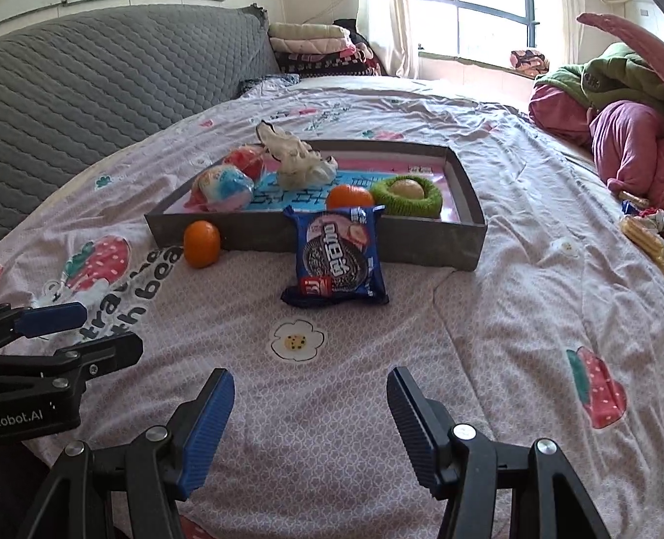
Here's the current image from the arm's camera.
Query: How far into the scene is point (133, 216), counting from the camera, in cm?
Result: 34.3
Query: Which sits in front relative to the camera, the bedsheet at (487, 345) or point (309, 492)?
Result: point (309, 492)
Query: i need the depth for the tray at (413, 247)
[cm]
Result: 21.4
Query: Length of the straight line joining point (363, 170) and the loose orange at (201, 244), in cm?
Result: 23.2
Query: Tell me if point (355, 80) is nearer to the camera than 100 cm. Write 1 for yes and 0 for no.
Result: 0
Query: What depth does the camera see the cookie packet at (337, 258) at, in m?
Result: 0.188
